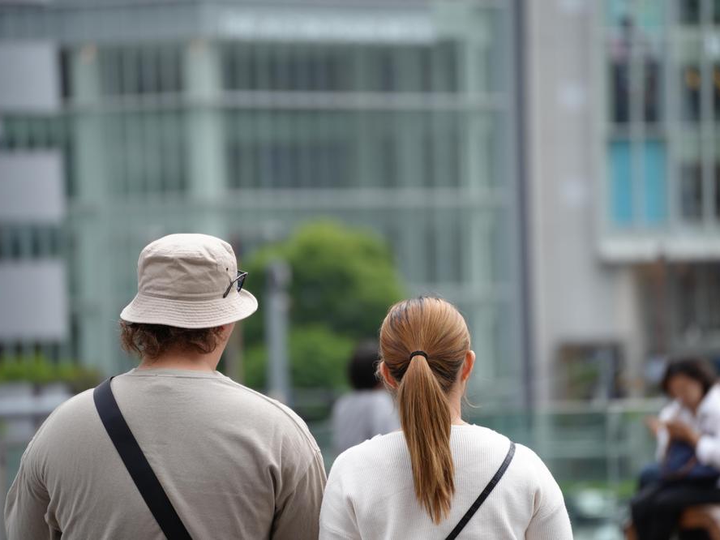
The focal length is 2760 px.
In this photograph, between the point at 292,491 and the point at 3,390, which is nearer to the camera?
the point at 292,491

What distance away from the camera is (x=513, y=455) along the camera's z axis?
633 cm

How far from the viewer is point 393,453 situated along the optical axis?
641cm

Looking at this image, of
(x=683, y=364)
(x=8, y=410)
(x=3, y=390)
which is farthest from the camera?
(x=3, y=390)

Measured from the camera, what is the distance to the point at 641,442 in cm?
2089

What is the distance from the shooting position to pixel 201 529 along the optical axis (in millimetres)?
6203

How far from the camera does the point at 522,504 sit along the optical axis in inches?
247

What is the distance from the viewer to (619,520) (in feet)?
66.9

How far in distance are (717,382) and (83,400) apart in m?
8.78

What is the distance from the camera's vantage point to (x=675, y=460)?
15085 mm

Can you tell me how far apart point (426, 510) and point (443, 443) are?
6.2 inches

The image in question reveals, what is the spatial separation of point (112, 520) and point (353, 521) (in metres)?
0.57

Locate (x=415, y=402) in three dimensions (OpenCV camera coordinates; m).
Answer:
(0.13, 0.30, 6.24)

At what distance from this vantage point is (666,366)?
14921 millimetres

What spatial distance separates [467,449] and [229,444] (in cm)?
55

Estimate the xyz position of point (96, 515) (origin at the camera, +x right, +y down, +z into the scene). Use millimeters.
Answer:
(-598, 557, 6270)

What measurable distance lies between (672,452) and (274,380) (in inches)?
1551

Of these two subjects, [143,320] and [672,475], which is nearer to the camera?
[143,320]

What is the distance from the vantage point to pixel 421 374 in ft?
20.5

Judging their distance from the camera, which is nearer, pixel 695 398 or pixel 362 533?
pixel 362 533

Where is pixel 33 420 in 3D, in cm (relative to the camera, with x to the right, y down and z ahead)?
(-259, 120, 2194)

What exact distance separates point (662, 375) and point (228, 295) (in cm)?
879

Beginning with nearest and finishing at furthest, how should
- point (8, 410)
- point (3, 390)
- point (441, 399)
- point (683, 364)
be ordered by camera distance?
point (441, 399) < point (683, 364) < point (8, 410) < point (3, 390)
